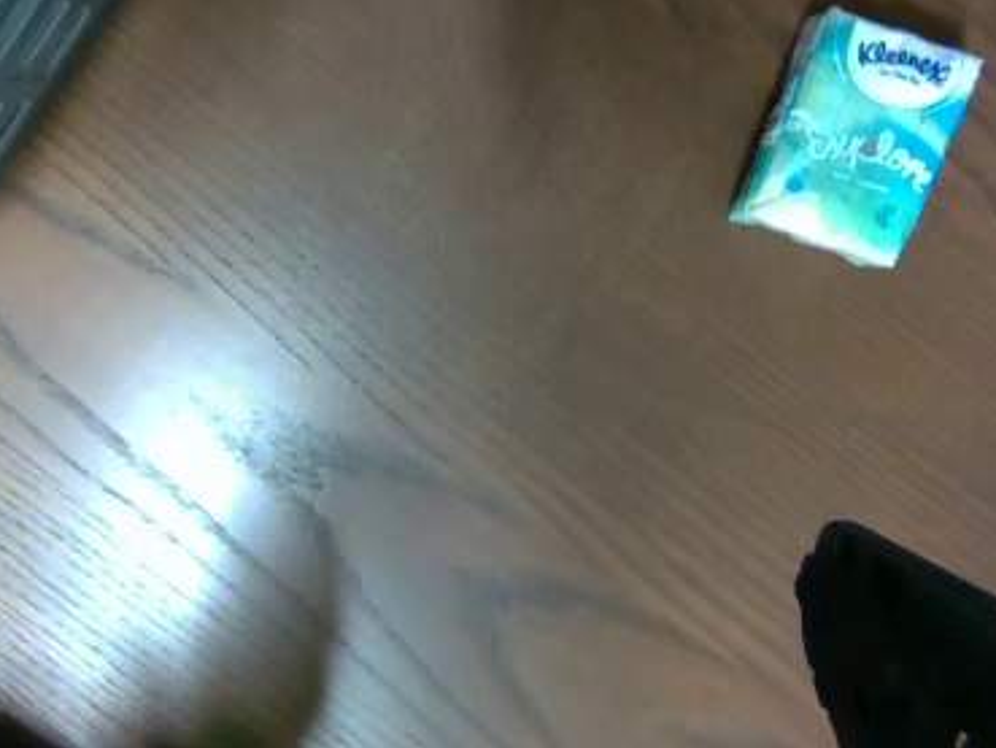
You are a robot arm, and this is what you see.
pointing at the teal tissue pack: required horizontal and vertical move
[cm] right 16.5 centimeters, up 0.2 centimeters
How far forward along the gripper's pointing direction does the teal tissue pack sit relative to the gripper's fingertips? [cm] 20.7 centimeters
